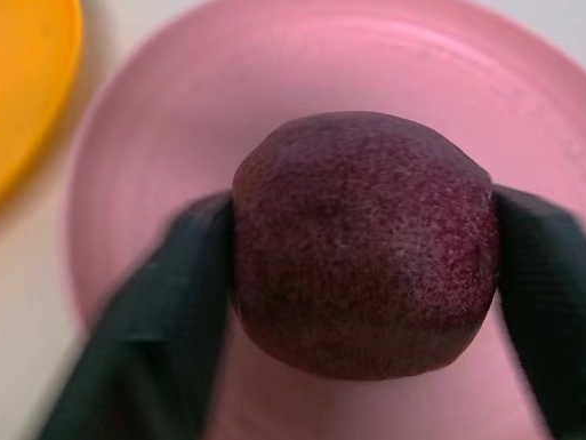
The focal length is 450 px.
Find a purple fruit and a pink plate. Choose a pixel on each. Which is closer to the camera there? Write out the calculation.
Purple fruit: at (368, 239), depth ≈ 7.7 cm
Pink plate: at (274, 53), depth ≈ 18.6 cm
Depths: 7.7 < 18.6
Answer: purple fruit
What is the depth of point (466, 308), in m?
0.079
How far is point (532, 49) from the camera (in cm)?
20.0
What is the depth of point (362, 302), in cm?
7.6
